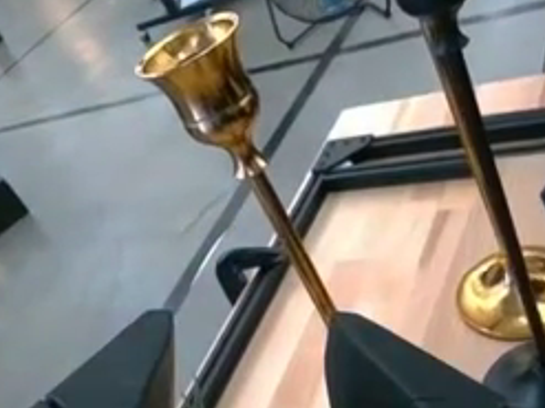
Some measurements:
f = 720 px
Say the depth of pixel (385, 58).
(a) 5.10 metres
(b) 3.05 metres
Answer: (b) 3.05 metres
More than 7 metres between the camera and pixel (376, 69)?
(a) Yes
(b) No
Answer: (b) No
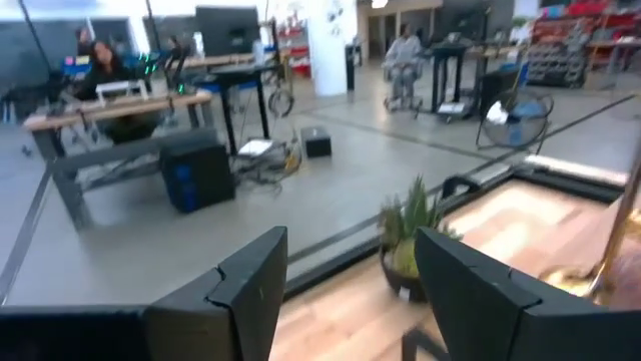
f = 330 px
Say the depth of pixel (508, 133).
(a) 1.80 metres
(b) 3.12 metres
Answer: (b) 3.12 metres
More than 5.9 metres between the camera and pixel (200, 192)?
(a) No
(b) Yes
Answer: (a) No
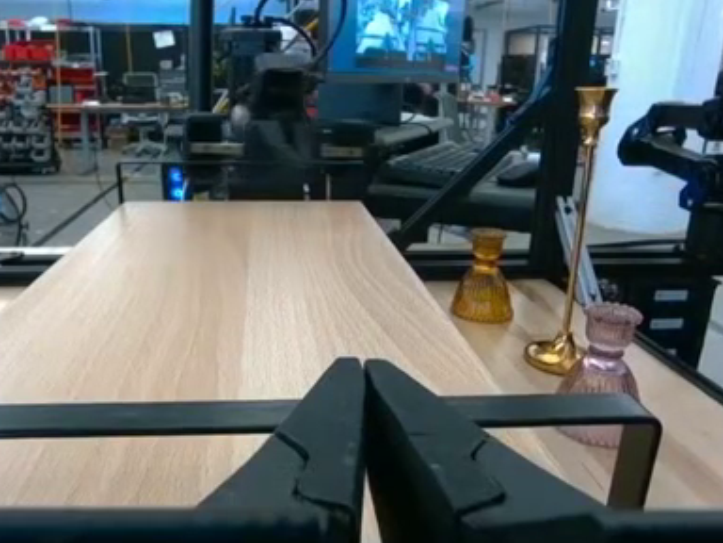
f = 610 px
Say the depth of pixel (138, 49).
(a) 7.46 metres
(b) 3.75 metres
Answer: (b) 3.75 metres
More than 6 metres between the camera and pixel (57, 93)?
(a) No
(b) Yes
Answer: (a) No
